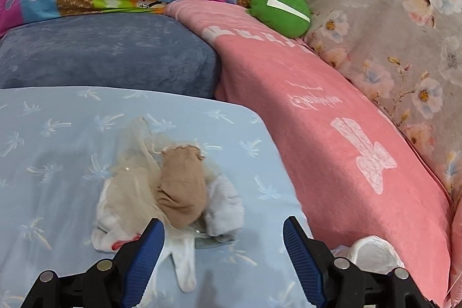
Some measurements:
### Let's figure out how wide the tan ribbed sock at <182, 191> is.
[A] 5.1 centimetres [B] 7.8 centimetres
A

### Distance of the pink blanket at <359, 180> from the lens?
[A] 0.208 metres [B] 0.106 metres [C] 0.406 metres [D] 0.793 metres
C

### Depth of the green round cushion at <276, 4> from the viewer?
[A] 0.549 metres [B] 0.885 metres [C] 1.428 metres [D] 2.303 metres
B

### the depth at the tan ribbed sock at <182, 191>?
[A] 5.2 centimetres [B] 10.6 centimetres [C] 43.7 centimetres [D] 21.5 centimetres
D

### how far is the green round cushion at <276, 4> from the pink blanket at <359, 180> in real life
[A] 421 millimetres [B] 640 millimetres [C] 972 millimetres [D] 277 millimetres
C

